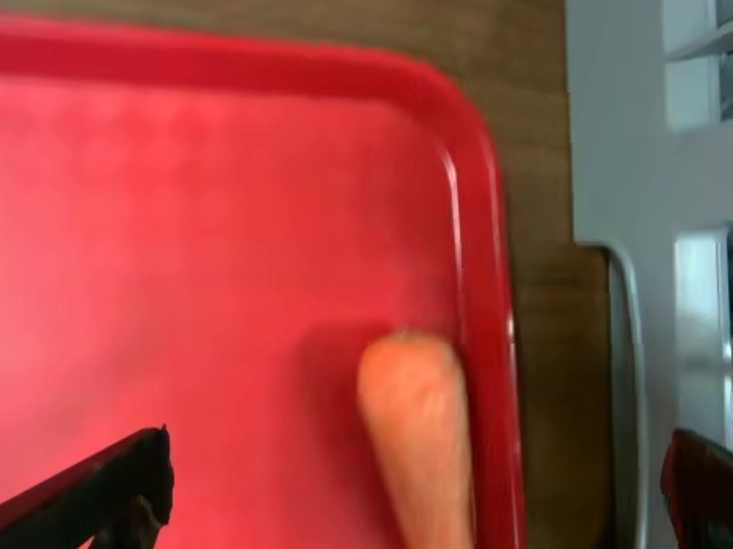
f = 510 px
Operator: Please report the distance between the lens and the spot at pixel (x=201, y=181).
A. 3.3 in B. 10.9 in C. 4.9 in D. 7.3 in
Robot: D
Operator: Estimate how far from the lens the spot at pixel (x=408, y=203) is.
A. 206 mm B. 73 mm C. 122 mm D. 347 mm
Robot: A
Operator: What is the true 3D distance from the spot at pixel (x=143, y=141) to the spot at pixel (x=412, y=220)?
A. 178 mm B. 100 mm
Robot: B
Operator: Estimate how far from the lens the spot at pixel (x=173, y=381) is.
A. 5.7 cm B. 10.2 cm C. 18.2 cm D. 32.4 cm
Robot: C
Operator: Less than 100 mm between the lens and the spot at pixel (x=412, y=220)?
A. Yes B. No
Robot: B
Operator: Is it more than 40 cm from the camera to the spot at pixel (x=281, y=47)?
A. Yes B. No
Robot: B
